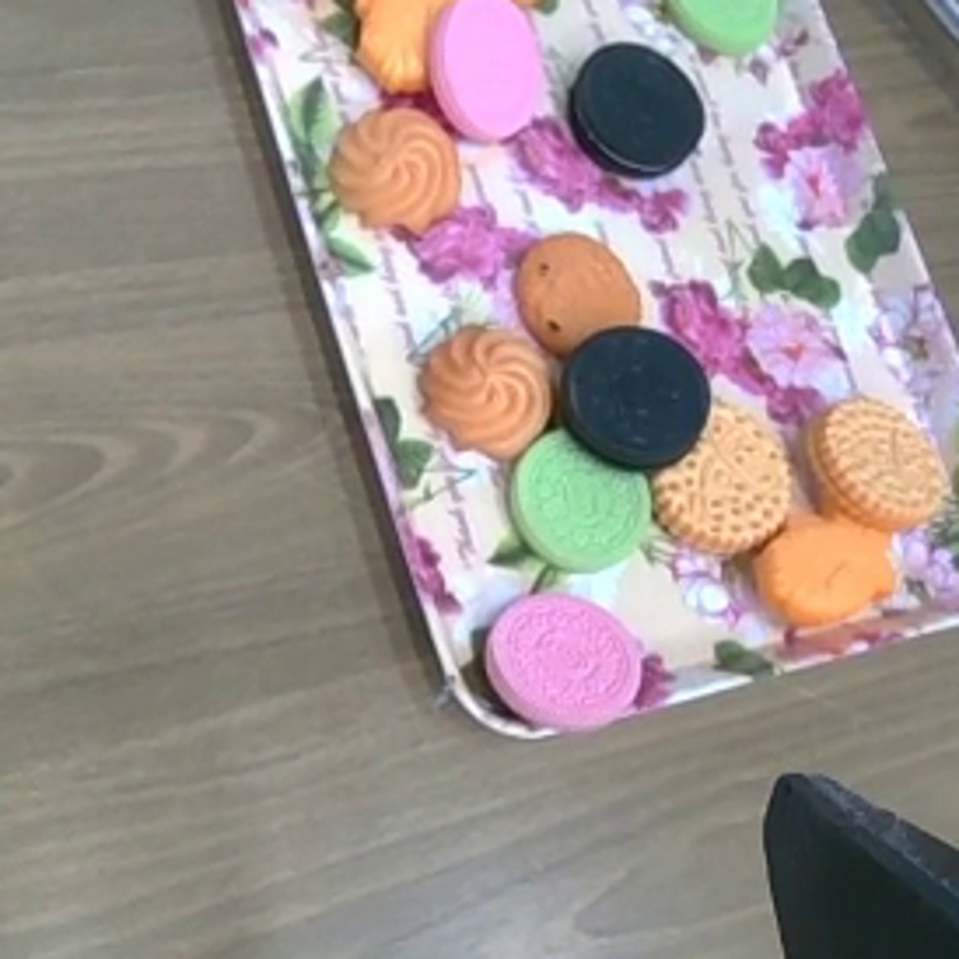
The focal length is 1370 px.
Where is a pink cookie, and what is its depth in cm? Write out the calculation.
Position in the image: (565, 659)
Endpoints: (489, 650), (637, 675)
Span in pixels = √((637 - 489)² + (675 - 650)²) = 150 px
Physical span ≈ 4.3 cm
Depth = focal length · physical span / span in pixels = 1370 · 4.3 / 150 = 39.3 cm
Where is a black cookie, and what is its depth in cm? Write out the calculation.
Position in the image: (635, 386)
Endpoints: (582, 344), (689, 451)
Span in pixels = √((689 - 582)² + (451 - 344)²) = 151 px
Physical span ≈ 4.5 cm
Depth = focal length · physical span / span in pixels = 1370 · 4.5 / 151 = 40.8 cm
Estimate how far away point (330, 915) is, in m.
0.370
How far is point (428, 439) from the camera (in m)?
0.409
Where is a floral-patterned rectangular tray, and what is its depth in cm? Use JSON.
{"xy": [775, 253], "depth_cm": 46.3}
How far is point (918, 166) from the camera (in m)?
0.498
